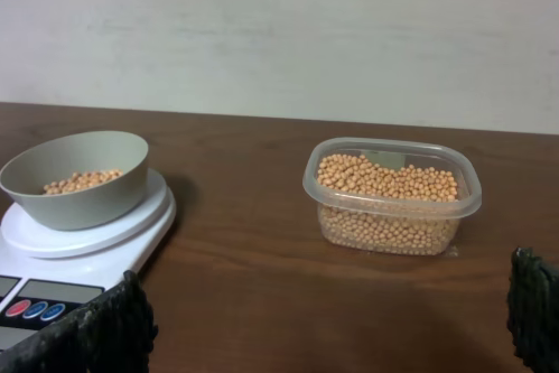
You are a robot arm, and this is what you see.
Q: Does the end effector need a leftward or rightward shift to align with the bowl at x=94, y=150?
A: Left.
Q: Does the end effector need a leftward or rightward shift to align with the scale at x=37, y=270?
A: Left.
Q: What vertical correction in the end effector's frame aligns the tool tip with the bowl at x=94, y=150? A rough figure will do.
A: Down: 3 in.
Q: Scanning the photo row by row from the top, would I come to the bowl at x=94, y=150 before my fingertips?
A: Yes.
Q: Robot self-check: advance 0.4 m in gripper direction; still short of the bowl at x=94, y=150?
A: No.
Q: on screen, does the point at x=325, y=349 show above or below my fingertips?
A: Below.
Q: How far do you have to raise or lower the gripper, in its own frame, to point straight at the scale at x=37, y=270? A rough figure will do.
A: Down: 5 in.
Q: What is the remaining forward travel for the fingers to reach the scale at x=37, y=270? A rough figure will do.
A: About 6 in.
